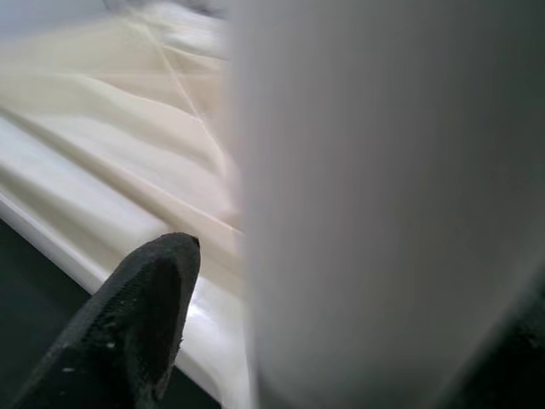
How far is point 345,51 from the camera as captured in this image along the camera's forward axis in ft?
0.239

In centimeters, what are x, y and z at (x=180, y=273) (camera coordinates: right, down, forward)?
(-2.3, 1.7, 8.3)

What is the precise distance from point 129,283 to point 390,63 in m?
0.104

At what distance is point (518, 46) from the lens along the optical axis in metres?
0.099

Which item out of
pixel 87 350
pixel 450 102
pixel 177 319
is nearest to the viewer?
pixel 87 350

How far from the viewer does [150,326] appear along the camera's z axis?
67mm

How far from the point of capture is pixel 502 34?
0.330 feet

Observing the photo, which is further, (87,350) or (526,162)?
(526,162)

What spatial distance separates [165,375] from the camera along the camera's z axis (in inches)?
2.94

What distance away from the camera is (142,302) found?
6.6 cm

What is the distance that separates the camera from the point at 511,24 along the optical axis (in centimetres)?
10.0

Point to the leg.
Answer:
[383, 204]

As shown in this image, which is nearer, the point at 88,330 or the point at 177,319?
the point at 88,330

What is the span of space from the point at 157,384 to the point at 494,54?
0.125 meters

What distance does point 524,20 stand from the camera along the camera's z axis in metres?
0.099

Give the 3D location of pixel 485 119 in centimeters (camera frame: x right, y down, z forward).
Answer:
(6.6, -2.7, 10.9)
